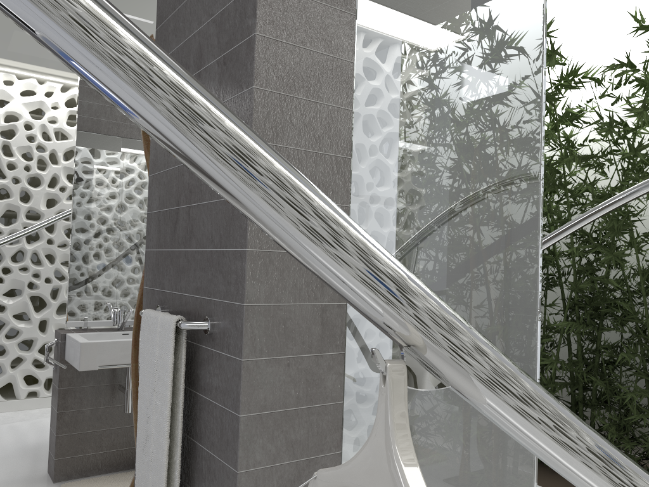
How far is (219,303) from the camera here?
4.84ft

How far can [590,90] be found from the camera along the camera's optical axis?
5.02 meters

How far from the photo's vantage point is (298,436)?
1443mm

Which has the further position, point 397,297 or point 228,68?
point 228,68

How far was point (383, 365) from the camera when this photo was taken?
19.7 inches

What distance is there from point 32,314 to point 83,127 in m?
2.62

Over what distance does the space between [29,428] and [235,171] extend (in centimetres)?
454

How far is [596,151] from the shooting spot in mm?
4947

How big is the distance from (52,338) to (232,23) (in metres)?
4.77

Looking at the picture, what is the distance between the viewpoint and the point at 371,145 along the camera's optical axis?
1.59 metres

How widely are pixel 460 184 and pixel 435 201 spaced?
13cm

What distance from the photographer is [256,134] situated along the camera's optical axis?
1.51 feet

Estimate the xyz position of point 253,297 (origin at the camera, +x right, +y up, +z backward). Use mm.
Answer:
(-174, -132, -1373)

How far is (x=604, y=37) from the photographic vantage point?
4938 mm

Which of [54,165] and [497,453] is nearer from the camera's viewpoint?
[497,453]

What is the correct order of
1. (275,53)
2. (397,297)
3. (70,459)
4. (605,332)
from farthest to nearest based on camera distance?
(605,332) → (70,459) → (275,53) → (397,297)

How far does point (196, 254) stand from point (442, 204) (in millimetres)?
765

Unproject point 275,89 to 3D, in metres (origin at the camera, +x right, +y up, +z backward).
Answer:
(-0.12, 0.39, -1.41)

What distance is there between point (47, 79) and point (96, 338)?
3.22m

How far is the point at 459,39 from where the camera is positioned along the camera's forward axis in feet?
5.93

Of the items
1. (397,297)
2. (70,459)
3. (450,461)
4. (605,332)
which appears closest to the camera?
(397,297)

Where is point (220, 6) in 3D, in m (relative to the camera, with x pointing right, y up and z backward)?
(-0.29, 0.66, -1.57)

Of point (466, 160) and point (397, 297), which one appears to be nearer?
point (397, 297)
